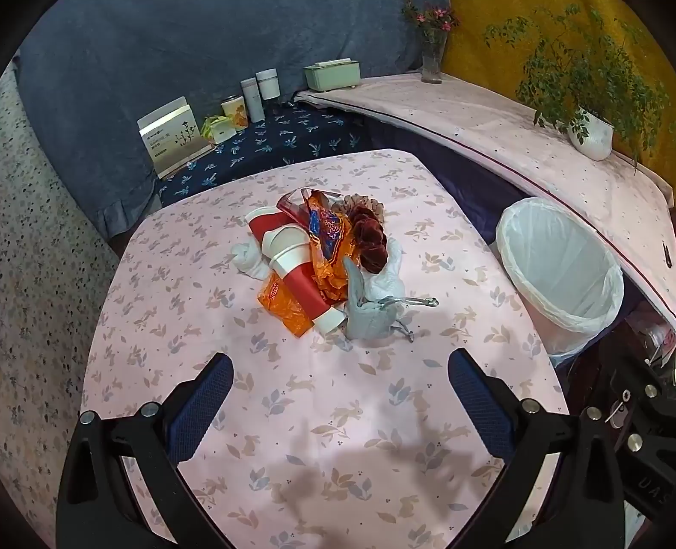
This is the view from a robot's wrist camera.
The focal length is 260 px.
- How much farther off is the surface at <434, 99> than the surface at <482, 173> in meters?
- 0.105 m
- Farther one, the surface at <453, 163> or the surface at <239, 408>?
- The surface at <453, 163>
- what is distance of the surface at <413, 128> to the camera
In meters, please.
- 0.561 m
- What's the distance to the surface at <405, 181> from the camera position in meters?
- 0.435 m
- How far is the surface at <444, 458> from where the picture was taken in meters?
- 0.184 m
